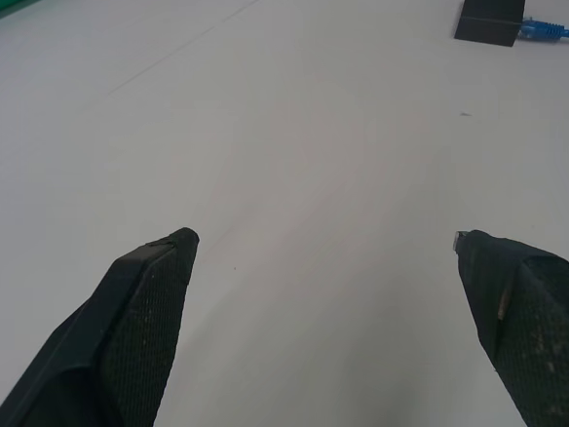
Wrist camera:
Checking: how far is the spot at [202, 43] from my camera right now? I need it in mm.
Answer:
Maybe 318 mm.
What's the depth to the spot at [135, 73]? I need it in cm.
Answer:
Roughly 30.5 cm from the viewpoint.
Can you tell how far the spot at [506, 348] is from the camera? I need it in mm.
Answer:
I'd estimate 74 mm.
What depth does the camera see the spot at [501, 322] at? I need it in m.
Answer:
About 0.076 m from the camera.
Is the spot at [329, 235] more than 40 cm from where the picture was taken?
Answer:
no
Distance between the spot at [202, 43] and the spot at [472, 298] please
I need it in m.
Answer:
Around 0.302 m.
